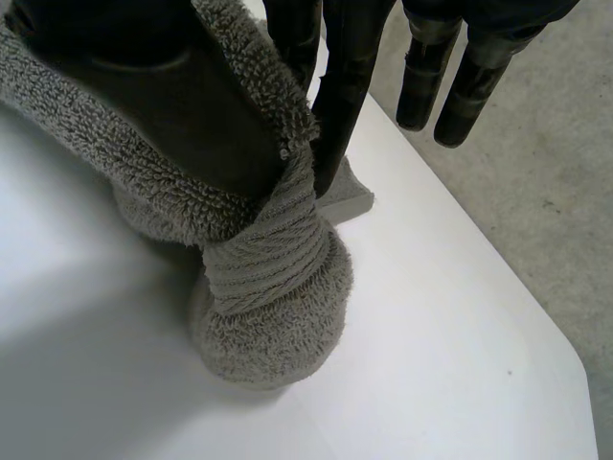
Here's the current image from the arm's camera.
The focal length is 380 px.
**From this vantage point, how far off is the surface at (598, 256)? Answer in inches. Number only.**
22

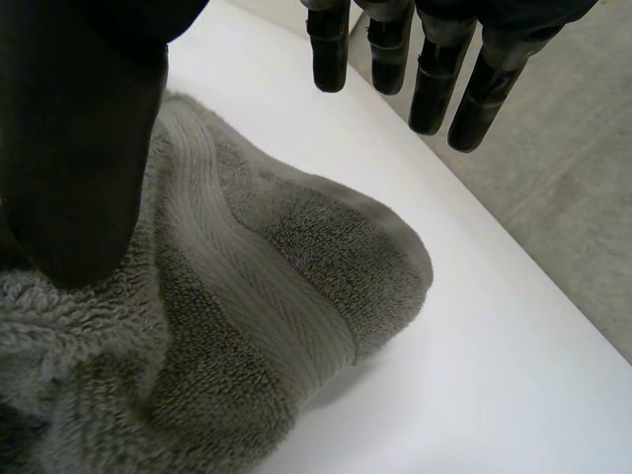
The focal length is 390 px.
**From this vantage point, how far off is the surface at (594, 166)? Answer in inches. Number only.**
22

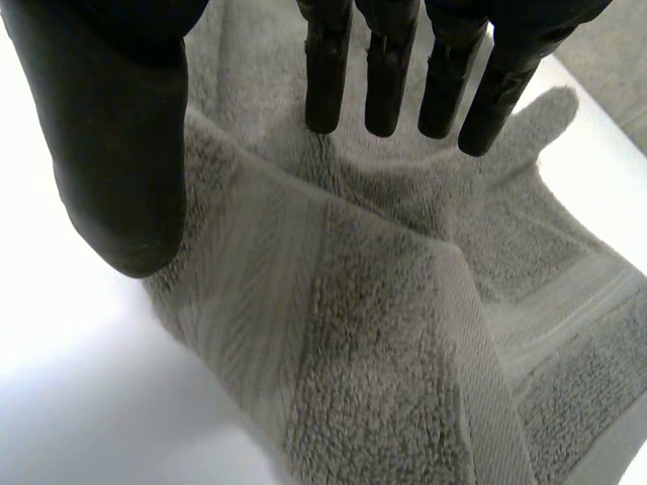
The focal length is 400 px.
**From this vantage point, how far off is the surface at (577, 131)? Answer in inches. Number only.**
21

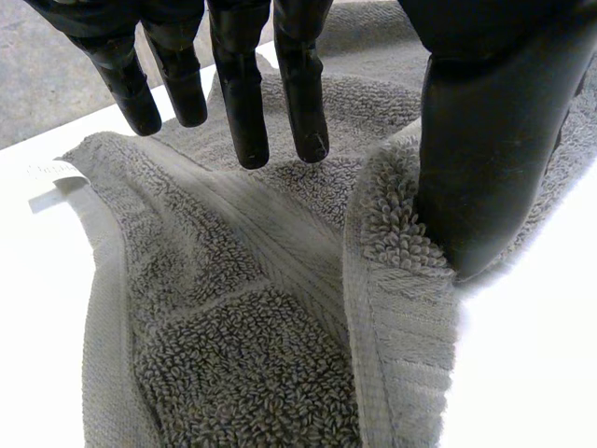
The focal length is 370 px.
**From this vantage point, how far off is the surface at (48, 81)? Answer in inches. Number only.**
22

